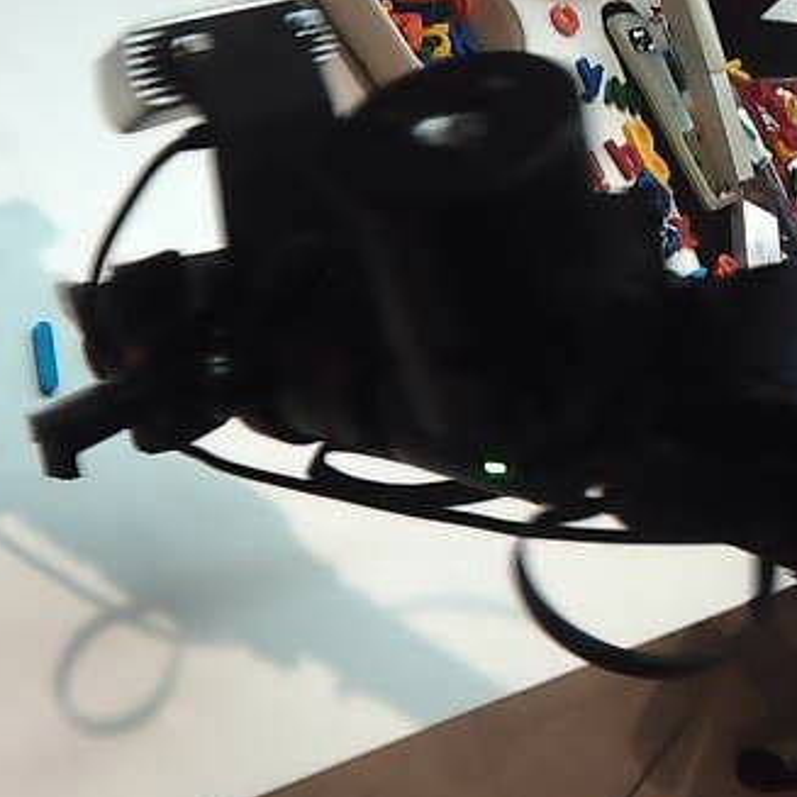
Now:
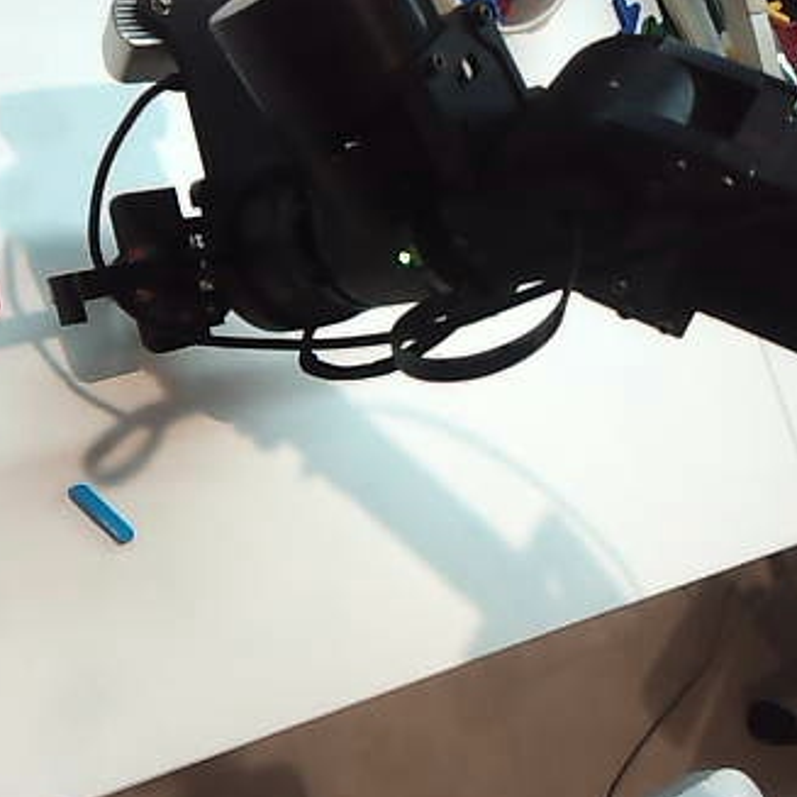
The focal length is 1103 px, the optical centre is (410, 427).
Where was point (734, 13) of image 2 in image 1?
[695, 72]
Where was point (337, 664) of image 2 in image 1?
[316, 724]
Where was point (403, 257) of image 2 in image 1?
moved
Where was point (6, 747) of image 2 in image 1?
out of view
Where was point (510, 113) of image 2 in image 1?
moved
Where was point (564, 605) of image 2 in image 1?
[543, 658]
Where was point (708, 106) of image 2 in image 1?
moved
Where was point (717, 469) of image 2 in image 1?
hidden
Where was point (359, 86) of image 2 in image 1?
moved
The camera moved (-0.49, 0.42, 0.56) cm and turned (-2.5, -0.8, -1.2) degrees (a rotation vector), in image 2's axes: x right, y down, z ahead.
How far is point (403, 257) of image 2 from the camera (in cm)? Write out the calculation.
Match in image 1: it moved, so can't triangulate
Estimated depth ≈ 34.1 cm
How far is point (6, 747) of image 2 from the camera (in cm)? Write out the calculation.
Match in image 1: out of view, so can't triangulate
Estimated depth ≈ 41.7 cm
